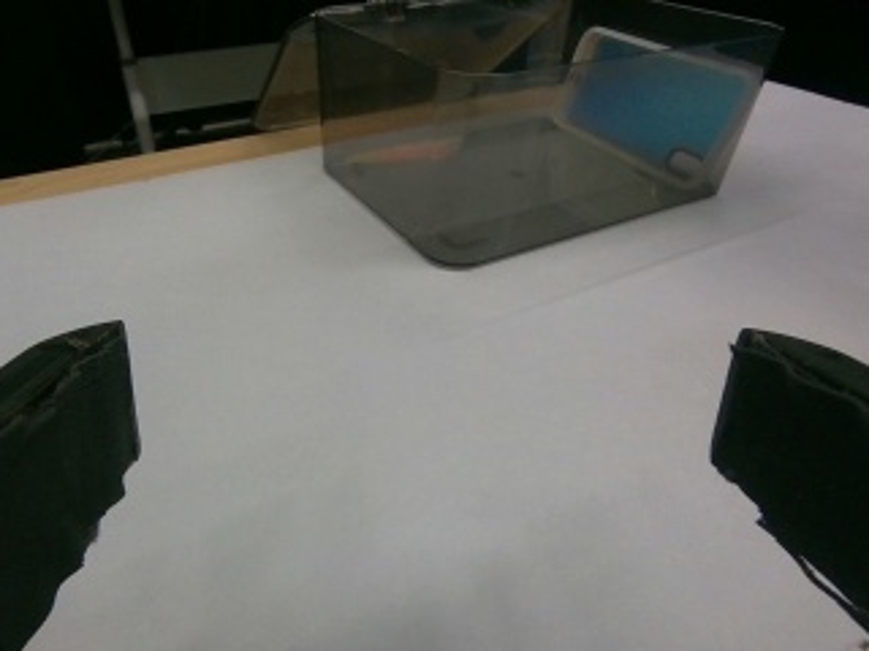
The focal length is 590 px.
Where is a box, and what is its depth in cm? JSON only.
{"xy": [536, 117], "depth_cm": 27.0}
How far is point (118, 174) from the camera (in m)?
0.44
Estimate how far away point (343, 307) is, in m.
0.28
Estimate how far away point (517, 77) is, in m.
0.25
